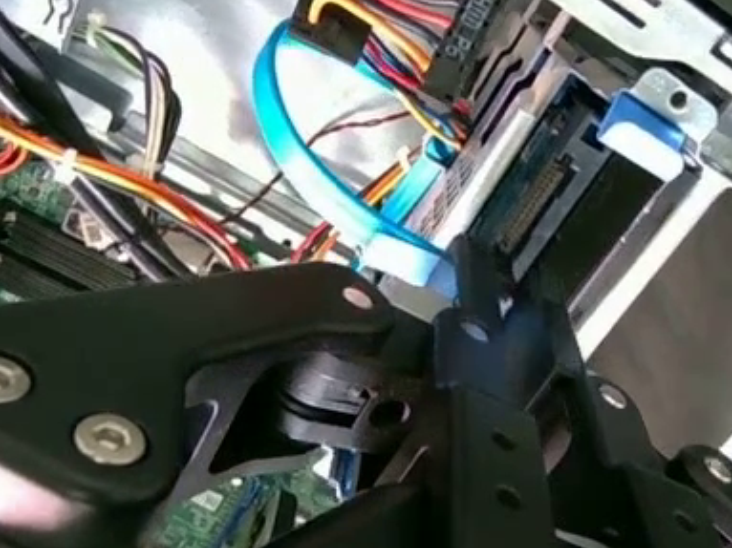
I'm trying to figure out if the spot at pixel (595, 65) or the spot at pixel (354, 421) is closer to the camera. Which? Reply in plain English. The nearer to the camera, of the spot at pixel (595, 65) and the spot at pixel (354, 421), is the spot at pixel (354, 421).
How far away does the spot at pixel (46, 293) sit from the point where this was shot? Reply in plain English. The range from the camera to the spot at pixel (46, 293) is 12.9 in.
Measure how far the spot at pixel (595, 65) and the spot at pixel (354, 421) are from each other. Reply in plain English. From the spot at pixel (595, 65) to the spot at pixel (354, 421) it is 3.5 in.
